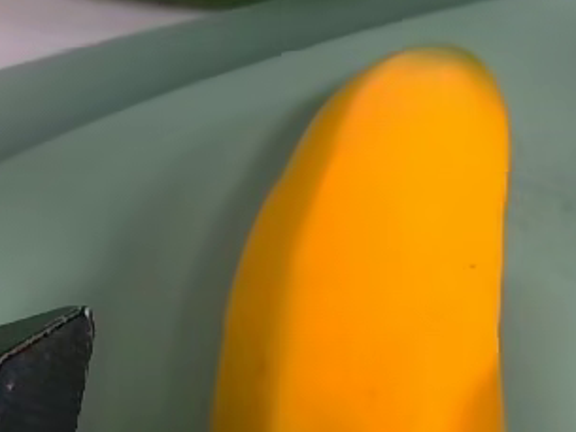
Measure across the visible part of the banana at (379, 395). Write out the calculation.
Physical span ~ 3.9 cm
Opposite edges: (215, 414), (502, 381)
Span in pixels = sqrt((502 - 215)**2 + (414 - 381)**2) = 289 px
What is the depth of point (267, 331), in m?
0.10
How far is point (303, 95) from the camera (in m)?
0.15
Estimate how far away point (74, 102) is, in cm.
14.6
